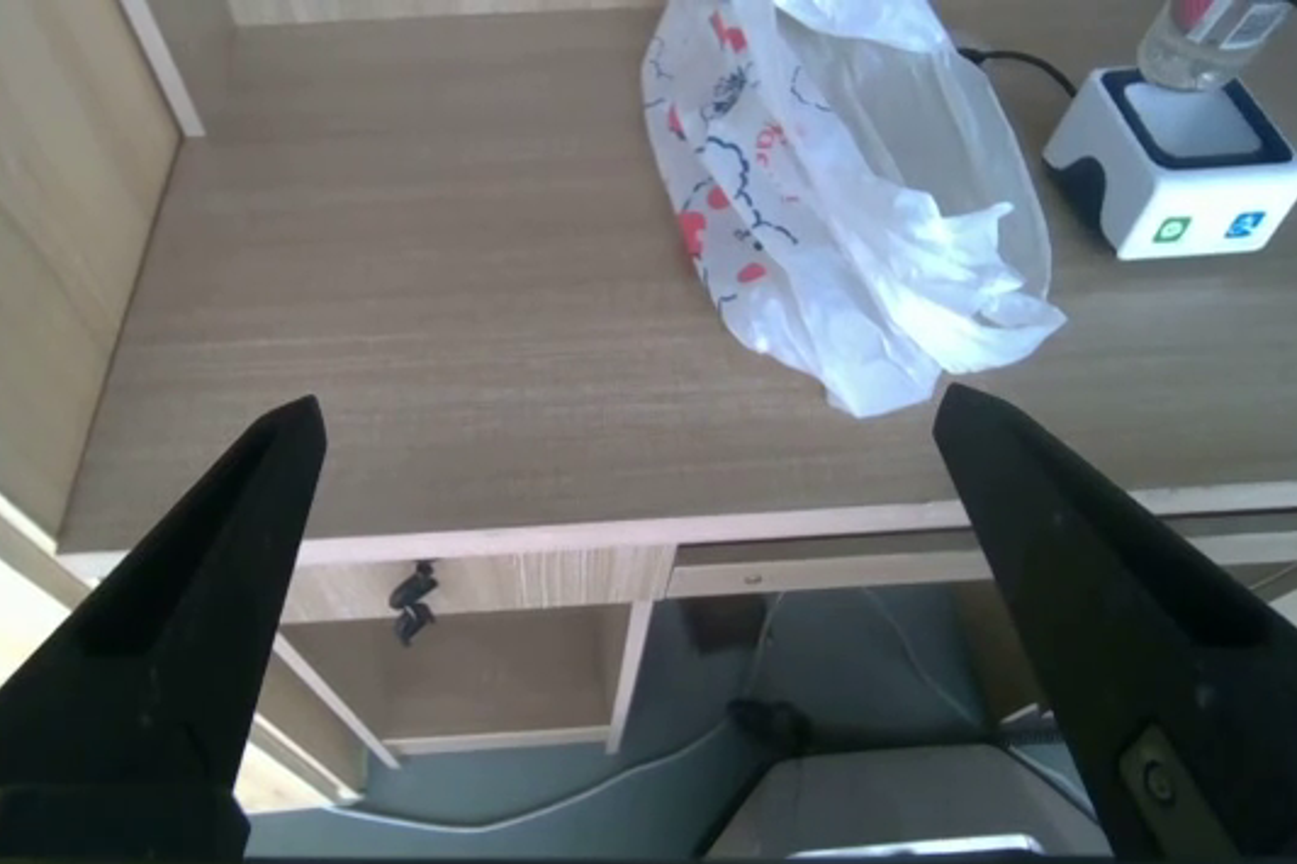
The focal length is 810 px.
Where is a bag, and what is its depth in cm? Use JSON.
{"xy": [831, 132], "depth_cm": 38.6}
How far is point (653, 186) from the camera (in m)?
0.531
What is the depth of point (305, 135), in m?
0.560
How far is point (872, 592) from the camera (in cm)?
111.6
